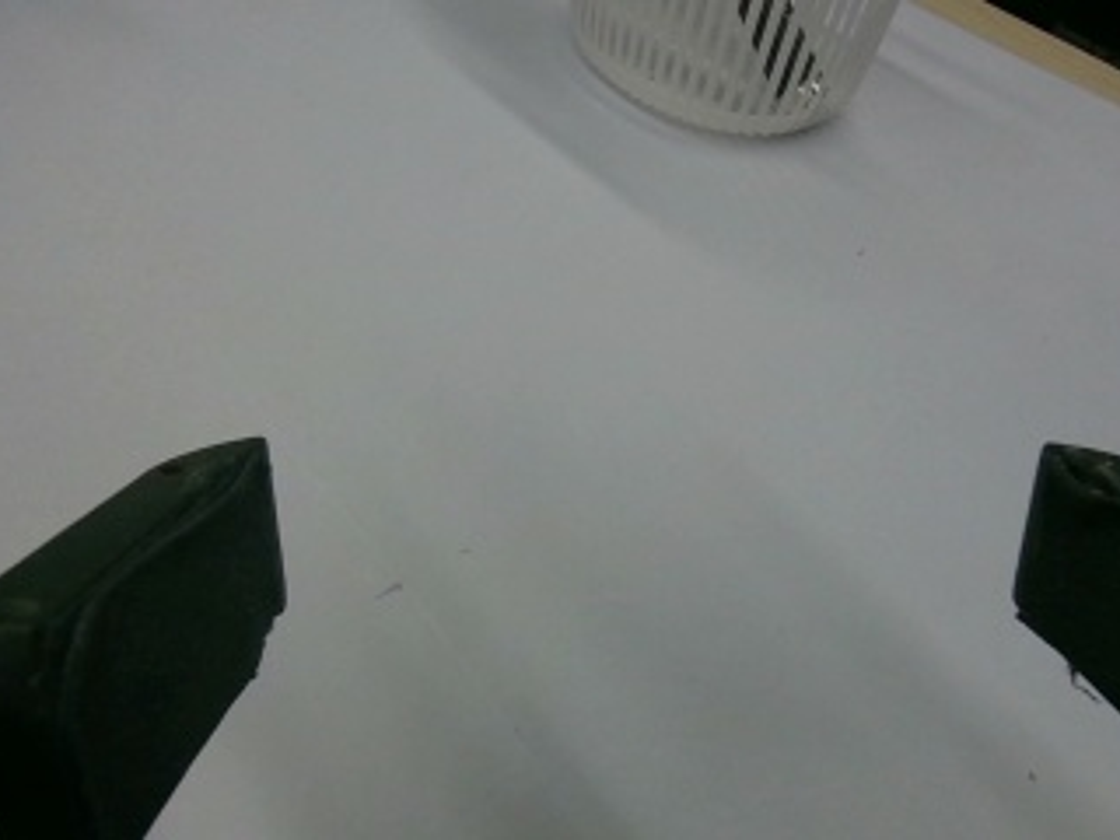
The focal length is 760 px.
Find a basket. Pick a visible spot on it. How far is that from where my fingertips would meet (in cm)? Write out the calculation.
Where the fingertips would meet: at (643, 463), depth ≈ 11.2 cm
Basket: at (747, 64), depth ≈ 26.5 cm
Ahead = object depth - fingertip depth = 26.5 - 11.2 = 15.3 cm
Right of the fingertips ≈ 4.9 cm
Down from the fingertips ≈ -13.0 cm
Total distance = √(ahead² + right² + down²) = √(15.3² + 4.9² + (-13.0)²) = 20.7 cm
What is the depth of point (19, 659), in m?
0.053
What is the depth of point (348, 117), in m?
0.277
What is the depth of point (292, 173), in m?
0.255
